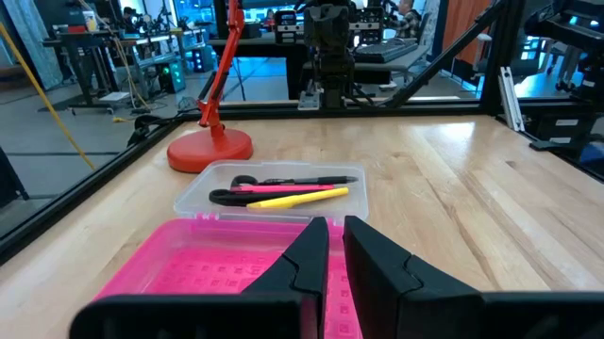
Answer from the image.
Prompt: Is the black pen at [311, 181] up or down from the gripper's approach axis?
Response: In the end effector's frame, pointing straight at the black pen at [311, 181] requires the gripper to move down.

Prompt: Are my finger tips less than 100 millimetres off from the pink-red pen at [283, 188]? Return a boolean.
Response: false

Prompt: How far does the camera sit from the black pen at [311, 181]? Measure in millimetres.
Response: In camera coordinates, the black pen at [311, 181] has a depth of 427 millimetres.

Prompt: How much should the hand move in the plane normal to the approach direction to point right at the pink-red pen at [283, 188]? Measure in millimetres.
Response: Aligning the claw with the pink-red pen at [283, 188] in the end effector's frame takes 39 millimetres left and 106 millimetres down.

